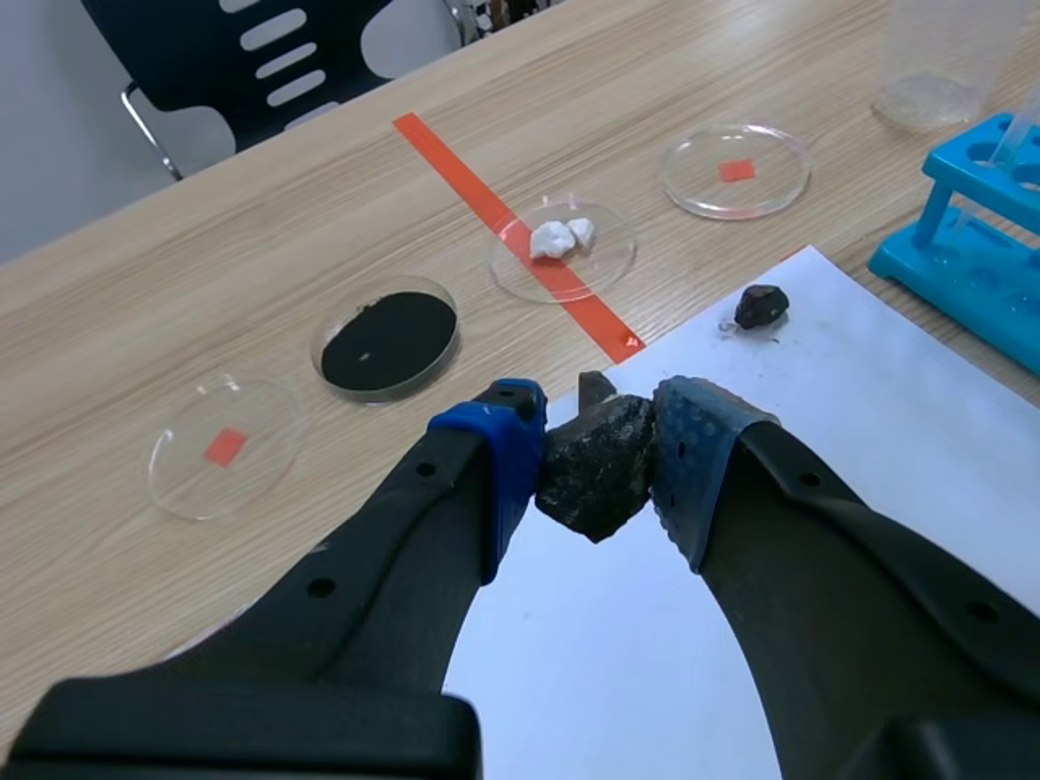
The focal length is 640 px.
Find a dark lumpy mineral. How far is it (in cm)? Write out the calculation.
Pixel: (597, 472)
Edges: (564, 525), (637, 397)
Apparent span = sqrt((637 - 564)**2 + (525 - 397)**2) = 147 px
Real span ~ 3.3 cm
Distance from the camera = focal length * real span / apparent span = 640 * 3.3 / 147 = 14.4 cm
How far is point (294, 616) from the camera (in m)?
0.07
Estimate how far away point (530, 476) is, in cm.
13.6
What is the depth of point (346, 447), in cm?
34.5
